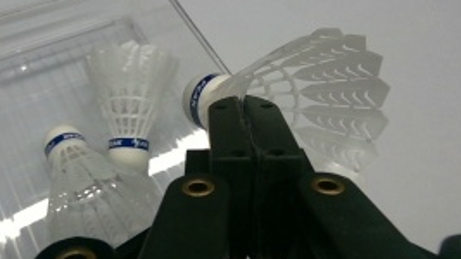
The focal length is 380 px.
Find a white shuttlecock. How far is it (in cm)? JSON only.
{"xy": [102, 199], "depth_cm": 22.8}
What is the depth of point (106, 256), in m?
0.063
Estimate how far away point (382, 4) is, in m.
0.385
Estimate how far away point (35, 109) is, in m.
0.270
